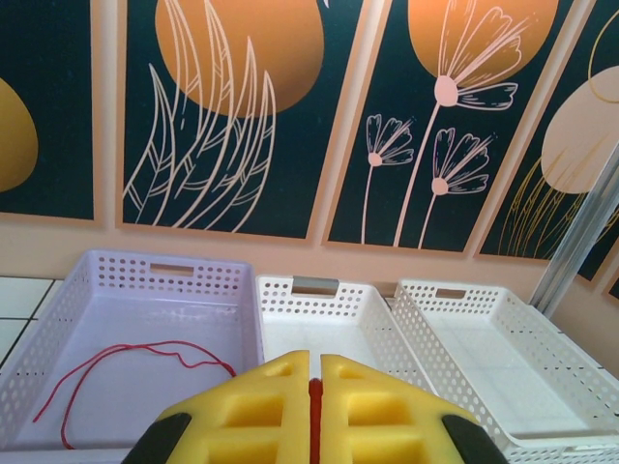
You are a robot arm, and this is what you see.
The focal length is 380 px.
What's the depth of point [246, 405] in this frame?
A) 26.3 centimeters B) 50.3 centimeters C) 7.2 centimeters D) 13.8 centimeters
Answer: C)
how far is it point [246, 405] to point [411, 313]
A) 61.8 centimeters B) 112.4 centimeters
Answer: A)
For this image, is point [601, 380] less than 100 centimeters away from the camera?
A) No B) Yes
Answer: B)
